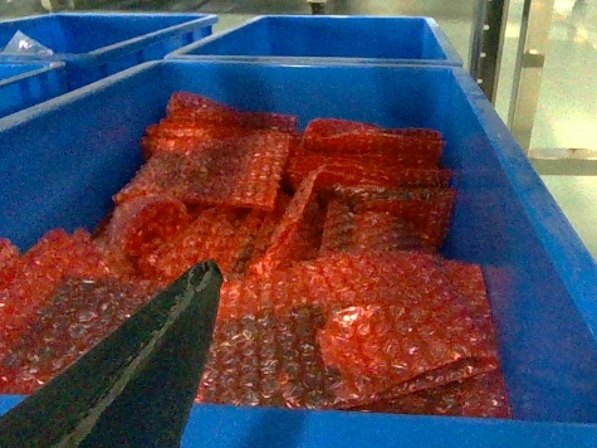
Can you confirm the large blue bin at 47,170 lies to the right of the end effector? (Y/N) N.
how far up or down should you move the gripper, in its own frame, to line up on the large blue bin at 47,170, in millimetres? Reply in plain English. It's 119 mm down.
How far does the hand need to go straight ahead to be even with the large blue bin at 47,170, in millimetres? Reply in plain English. 241 mm.
